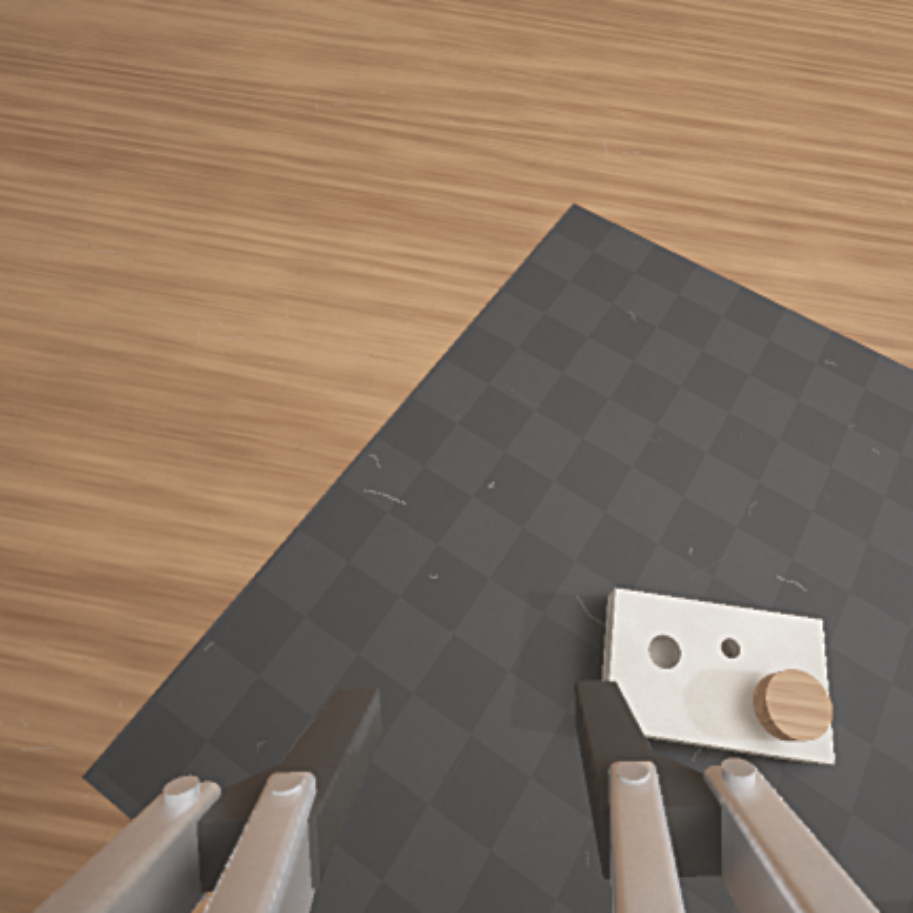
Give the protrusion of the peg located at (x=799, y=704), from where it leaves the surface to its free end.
1.4 centimeters
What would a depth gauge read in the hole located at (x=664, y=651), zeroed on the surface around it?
1.3 centimeters
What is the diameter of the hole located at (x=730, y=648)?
0.9 centimeters
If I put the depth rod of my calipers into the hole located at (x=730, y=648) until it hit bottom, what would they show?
1.1 centimeters
